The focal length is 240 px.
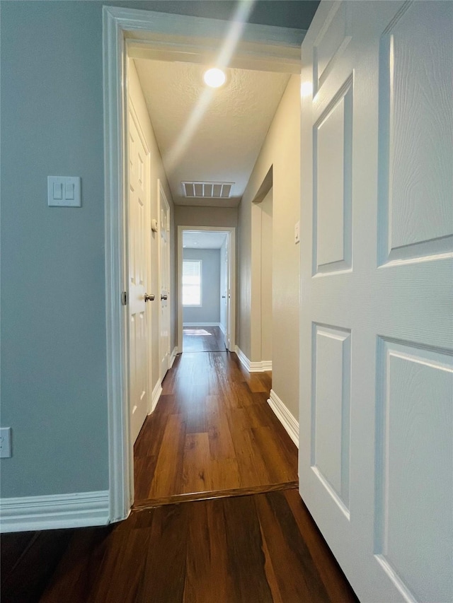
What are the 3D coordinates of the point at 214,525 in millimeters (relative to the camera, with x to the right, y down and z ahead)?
(-45, 863, 935)

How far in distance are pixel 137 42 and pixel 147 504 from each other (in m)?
1.89

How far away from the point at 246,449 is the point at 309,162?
4.86 feet

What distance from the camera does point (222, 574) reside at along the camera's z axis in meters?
0.77

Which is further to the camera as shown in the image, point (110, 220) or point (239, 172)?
point (239, 172)

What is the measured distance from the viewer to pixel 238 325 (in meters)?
3.73

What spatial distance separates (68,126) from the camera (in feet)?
3.03

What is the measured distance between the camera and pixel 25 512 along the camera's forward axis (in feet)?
3.05

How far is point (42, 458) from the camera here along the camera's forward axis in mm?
944

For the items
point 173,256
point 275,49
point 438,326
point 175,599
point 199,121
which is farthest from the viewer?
point 173,256

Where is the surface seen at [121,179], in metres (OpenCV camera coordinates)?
(-0.41, -0.48, 0.95)

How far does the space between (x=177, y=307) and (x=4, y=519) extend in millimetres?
2928

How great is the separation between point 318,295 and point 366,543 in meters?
0.71

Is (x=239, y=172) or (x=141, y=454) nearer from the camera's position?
(x=141, y=454)

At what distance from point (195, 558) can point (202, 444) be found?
2.11 ft

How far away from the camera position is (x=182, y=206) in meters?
3.76

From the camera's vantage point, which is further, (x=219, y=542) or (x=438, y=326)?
(x=219, y=542)

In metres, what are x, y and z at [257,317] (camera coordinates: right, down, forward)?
(0.37, 0.19, 2.84)

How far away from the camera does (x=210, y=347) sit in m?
4.27

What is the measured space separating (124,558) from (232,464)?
587mm

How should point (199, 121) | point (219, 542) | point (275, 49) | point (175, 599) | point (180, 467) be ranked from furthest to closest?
point (199, 121) → point (180, 467) → point (275, 49) → point (219, 542) → point (175, 599)

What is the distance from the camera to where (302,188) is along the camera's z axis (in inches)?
40.7

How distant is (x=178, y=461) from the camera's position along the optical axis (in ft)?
4.27
